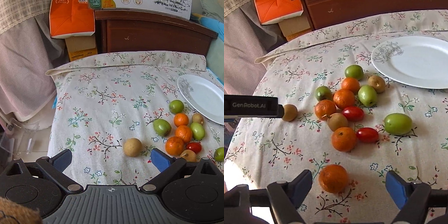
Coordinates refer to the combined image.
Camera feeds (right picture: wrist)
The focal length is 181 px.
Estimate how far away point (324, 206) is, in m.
0.193
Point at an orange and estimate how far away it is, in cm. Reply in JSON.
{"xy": [333, 177], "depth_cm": 18.6}
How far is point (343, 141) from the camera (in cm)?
21.4
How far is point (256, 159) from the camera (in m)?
0.258
